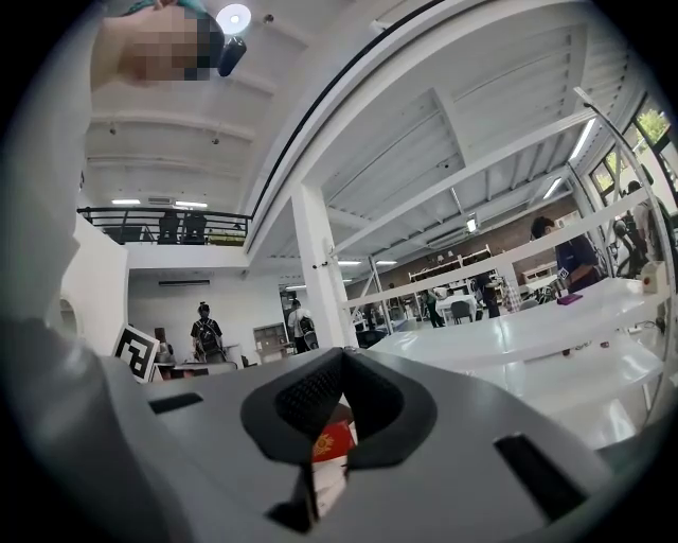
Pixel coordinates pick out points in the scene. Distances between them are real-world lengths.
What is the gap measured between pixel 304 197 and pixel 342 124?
70.3 cm

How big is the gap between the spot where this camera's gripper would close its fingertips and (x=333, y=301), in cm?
115.2

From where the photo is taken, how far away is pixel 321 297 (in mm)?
1203

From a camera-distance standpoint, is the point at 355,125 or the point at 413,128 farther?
the point at 413,128

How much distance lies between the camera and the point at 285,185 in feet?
5.512

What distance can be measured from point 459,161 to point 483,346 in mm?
2417

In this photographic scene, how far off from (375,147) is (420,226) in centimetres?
105.6

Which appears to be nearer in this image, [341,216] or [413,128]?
[413,128]

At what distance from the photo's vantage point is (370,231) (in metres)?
0.997

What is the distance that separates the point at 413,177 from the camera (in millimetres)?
2028

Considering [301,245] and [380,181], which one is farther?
[380,181]

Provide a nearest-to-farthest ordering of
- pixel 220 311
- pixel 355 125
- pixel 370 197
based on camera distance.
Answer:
pixel 355 125 → pixel 370 197 → pixel 220 311

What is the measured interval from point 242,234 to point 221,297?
5.740ft

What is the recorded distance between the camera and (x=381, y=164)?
1729mm

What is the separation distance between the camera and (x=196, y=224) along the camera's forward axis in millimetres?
2990

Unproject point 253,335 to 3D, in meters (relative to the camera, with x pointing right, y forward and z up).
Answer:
(-2.445, 3.897, -1.808)

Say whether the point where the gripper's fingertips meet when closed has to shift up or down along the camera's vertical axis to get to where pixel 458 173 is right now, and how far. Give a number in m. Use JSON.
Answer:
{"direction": "up", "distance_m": 0.508}

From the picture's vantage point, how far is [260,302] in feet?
13.994

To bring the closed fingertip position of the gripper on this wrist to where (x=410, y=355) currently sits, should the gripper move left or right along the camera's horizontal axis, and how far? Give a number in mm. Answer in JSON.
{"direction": "right", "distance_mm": 429}

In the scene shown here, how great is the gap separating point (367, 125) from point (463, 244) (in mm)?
4906

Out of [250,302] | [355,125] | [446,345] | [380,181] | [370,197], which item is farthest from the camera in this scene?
[250,302]

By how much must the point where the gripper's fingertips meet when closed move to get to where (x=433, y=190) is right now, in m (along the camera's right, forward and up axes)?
(0.464, 0.588, 0.452)

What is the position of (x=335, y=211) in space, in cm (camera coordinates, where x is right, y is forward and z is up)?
(-11.9, 246.9, 93.0)

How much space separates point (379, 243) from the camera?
53.30 inches

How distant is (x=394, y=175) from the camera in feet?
6.360

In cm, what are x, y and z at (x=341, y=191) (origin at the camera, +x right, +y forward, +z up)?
(-1.6, 207.8, 108.0)

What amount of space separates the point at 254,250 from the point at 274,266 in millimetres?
1348
